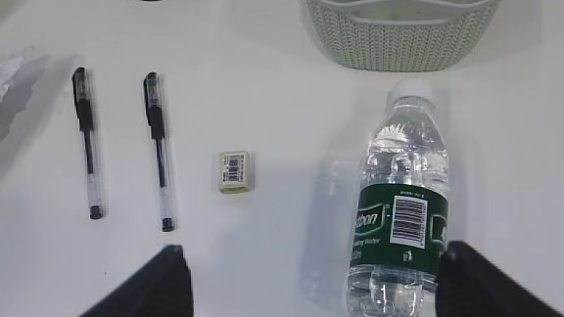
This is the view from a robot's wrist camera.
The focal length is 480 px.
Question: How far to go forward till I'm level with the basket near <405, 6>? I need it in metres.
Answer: 0.234 m

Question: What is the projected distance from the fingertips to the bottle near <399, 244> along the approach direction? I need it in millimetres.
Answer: 140 mm

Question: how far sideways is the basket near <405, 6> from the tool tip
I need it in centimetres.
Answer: Right by 6.8 cm

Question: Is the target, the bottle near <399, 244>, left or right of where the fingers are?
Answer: Right

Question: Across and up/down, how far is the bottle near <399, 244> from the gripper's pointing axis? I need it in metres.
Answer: Right by 0.055 m / down by 0.094 m

